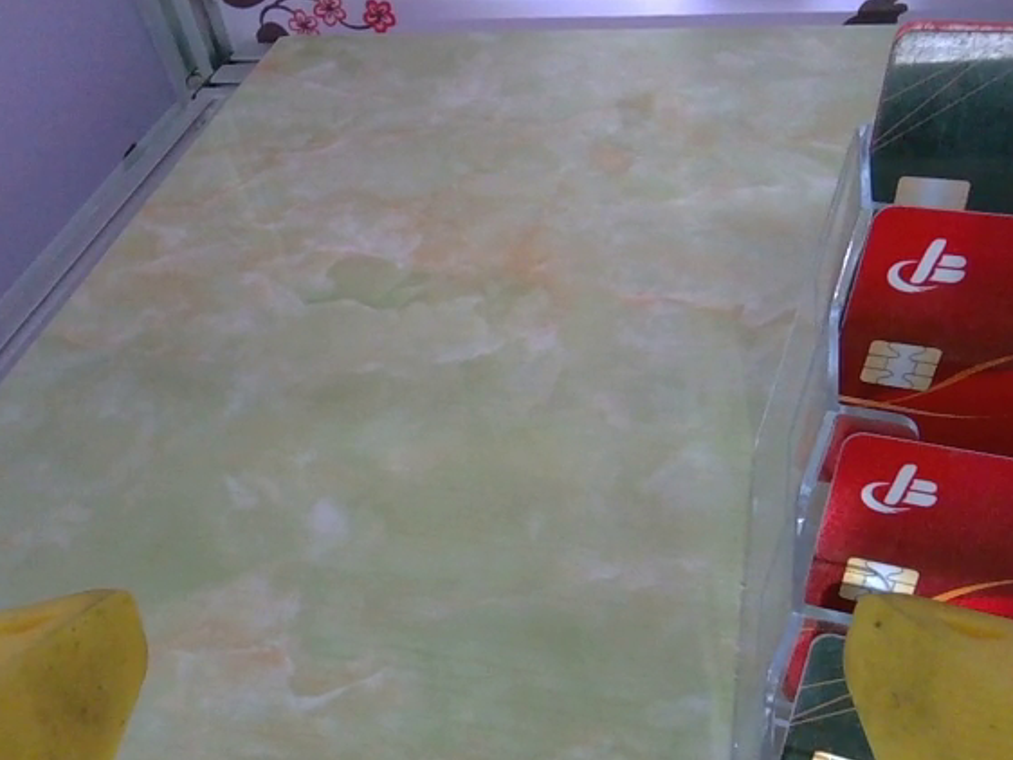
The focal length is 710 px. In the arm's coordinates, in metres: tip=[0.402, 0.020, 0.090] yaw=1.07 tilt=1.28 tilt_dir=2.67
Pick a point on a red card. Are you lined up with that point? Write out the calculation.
Red card: pixel (950, 328)
Spot straight below the gripper: (520, 755)
Gap right in the image: about 0.075 m
Gap up in the image: about 0.041 m
Image right, in the arm's axes = (cos(yaw), sin(yaw)) = (cos(1.07), sin(1.07)) = (0.480, 0.877)
Image up, in the arm's axes = (-sin(yaw), cos(yaw)) = (-0.877, 0.480)
Move = gap right * image right + gap up * image up = 0.075 * (0.480, 0.877) + 0.041 * (-0.877, 0.480) = (0.000, 0.085) m
Target = tip + move = (0.402, 0.020) + (0.000, 0.085) = (0.402, 0.105) m
Distance to move = sqrt(0.000^2 + 0.085^2) = 0.085 m
Lined up (within 0.02 m)? 0.085 >= 0.02, so no
